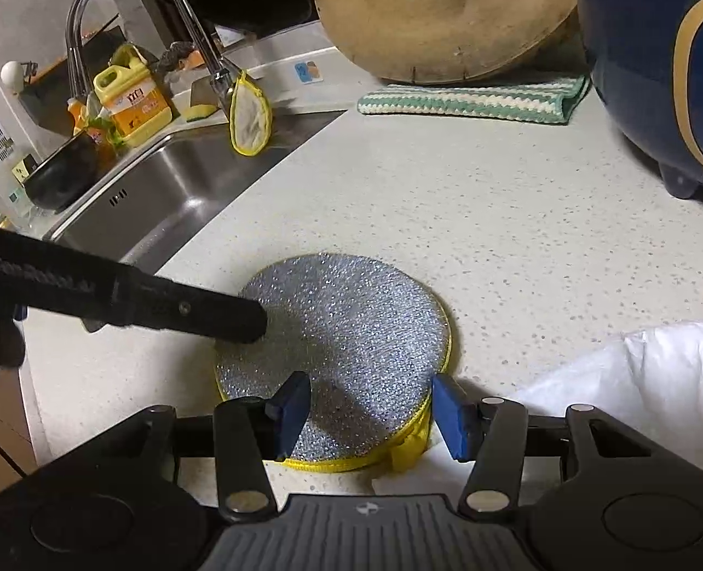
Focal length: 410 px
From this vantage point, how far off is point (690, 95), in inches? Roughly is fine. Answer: 5in
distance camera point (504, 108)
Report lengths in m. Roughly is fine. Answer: 0.31m
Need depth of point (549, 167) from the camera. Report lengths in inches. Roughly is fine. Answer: 10in
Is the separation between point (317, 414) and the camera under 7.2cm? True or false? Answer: false
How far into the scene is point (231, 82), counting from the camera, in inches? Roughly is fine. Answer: 22in
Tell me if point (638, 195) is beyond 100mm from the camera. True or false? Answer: true
